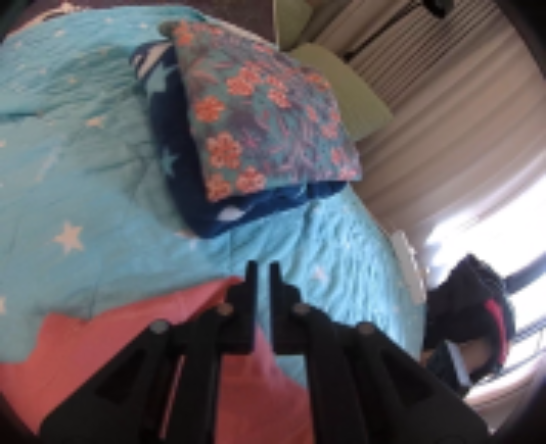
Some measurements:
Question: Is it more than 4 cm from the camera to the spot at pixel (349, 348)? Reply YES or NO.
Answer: YES

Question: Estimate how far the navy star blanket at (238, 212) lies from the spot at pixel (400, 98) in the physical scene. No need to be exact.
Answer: about 104 cm

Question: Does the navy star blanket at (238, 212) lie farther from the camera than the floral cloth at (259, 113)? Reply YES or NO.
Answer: YES

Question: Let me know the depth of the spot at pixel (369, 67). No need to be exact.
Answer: about 75 cm

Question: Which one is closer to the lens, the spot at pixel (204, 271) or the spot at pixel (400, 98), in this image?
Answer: the spot at pixel (204, 271)

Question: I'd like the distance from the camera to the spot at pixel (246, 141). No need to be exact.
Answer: about 13 cm

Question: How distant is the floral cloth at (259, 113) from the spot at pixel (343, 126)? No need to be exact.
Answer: about 15 cm

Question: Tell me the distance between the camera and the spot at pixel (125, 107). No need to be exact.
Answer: about 18 cm

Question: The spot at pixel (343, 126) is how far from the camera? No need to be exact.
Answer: about 23 cm

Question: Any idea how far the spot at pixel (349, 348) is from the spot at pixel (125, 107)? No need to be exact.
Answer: about 29 cm

